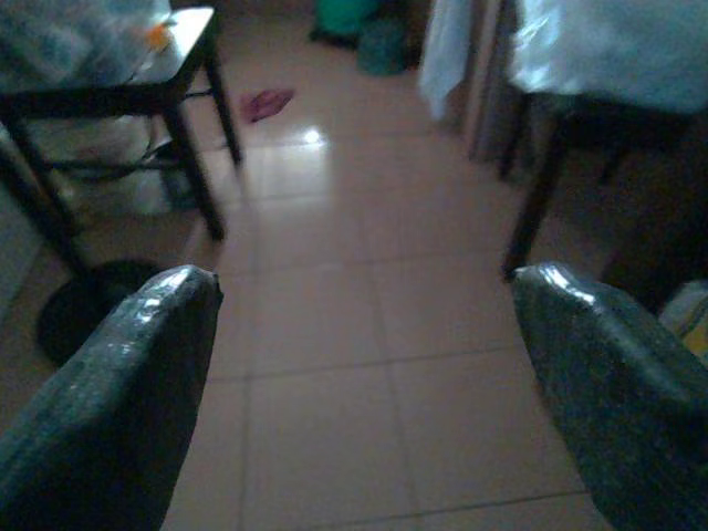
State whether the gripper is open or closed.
Open
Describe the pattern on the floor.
The floor has a grid of large tiles separated by thin dark lines.
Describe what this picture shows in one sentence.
A dim, blurry view of a tiled floor between two dark-legged pieces of furniture, with two wrapped gripper fingers reaching in from the sides.
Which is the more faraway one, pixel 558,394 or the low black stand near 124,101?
low black stand near 124,101
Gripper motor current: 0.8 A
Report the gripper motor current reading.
0.8 A
